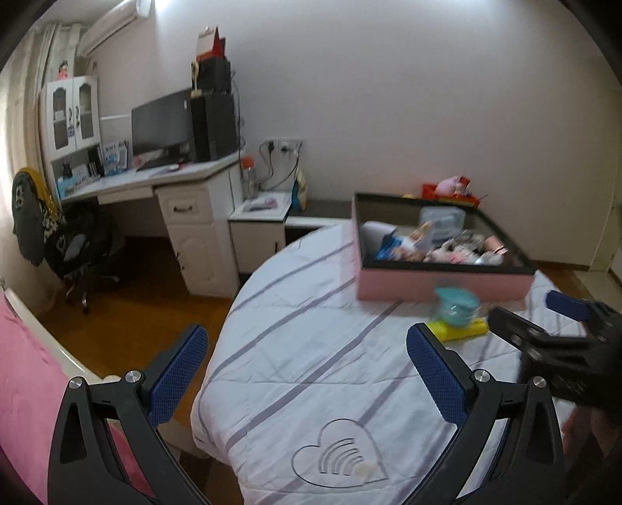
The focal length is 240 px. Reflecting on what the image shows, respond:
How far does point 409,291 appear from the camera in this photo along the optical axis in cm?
26.8

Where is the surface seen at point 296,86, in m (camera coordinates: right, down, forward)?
(-0.049, -0.961, 1.118)

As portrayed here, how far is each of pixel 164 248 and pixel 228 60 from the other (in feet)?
5.080

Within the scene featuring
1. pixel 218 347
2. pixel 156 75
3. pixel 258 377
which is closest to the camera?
pixel 258 377

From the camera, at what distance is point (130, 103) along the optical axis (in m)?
1.191

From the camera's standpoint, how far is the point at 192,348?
9.1 cm

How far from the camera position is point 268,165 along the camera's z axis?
138.0 cm

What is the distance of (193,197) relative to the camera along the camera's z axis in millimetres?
975

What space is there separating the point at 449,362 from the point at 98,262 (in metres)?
1.828

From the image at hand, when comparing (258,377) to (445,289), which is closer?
(258,377)

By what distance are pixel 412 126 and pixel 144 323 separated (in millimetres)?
1940

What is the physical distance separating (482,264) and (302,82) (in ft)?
4.376

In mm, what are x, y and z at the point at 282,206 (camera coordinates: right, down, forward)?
(-120, -267, 1276)

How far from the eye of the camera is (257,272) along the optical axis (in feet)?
1.097

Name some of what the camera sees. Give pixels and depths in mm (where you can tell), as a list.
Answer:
- teal-lidded round container (457, 307): 205 mm
- monitor (161, 126): 1138 mm
- striped white cloth (311, 350): 220 mm
- low nightstand (260, 225): 1178 mm
- white desk (156, 182): 944 mm
- draped office chair (58, 233)

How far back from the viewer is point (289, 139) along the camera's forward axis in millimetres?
1295

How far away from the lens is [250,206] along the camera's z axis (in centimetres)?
128.7

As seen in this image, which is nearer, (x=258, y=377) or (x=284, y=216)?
(x=258, y=377)
